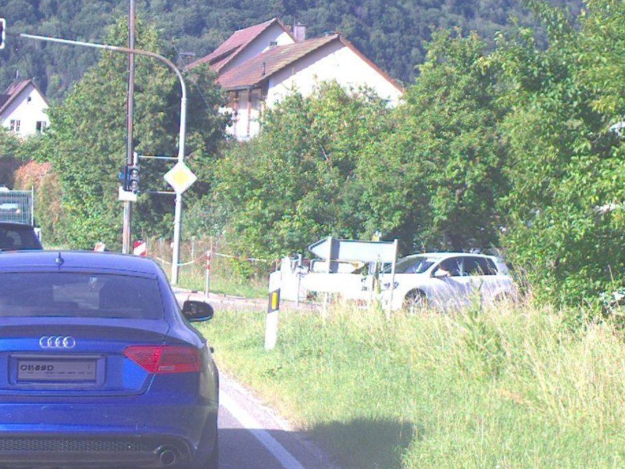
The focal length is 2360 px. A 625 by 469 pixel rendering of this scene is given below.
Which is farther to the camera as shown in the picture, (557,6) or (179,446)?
(557,6)

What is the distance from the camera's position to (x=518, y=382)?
19.7 m

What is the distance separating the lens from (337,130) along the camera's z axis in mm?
64138

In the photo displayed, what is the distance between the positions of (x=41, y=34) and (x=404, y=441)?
140 feet

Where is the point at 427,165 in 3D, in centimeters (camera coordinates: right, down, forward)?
(265, -158, 5445)

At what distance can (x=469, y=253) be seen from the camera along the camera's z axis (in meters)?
51.0

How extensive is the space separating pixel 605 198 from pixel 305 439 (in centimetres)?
659

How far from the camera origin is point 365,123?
223 ft

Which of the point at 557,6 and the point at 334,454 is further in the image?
the point at 557,6

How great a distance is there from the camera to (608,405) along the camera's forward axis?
56.7 feet

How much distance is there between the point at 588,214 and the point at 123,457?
1152cm

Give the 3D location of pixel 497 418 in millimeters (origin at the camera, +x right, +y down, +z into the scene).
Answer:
(1262, 1247, 16199)

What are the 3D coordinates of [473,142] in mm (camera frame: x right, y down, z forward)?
(3656, -2079, 54045)

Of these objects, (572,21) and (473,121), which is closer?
(572,21)

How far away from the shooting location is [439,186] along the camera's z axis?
54.3m

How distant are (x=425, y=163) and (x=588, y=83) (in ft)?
99.7

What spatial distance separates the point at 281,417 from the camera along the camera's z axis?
765 inches

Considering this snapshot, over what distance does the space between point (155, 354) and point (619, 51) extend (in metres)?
11.7

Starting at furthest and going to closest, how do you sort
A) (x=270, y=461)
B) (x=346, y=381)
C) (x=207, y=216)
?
(x=207, y=216)
(x=346, y=381)
(x=270, y=461)

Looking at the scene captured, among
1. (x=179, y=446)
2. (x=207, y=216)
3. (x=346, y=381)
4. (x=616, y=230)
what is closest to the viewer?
(x=179, y=446)

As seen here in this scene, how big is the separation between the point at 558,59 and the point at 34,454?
12.8 metres

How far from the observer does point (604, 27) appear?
23057mm

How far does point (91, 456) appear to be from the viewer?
40.1 ft
